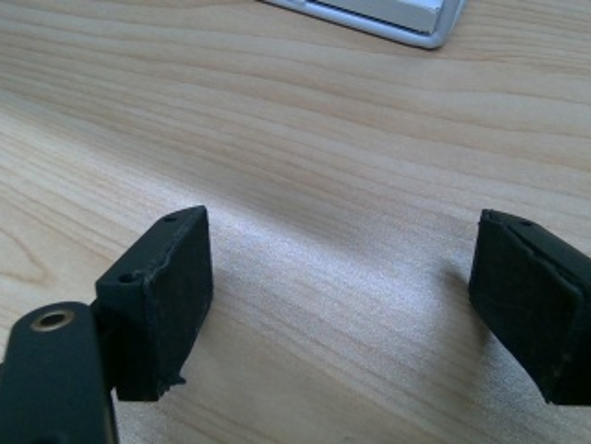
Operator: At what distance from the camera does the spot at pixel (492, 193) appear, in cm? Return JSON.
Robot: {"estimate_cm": 11.9}
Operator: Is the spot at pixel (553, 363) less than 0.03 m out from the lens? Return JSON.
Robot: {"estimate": false}
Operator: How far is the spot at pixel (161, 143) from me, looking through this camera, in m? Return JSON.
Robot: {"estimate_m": 0.130}
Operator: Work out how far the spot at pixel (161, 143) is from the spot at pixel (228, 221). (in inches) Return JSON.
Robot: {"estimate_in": 1.5}
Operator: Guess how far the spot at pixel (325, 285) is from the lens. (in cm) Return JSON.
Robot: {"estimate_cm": 10.7}
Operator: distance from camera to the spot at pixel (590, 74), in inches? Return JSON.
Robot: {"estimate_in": 5.6}
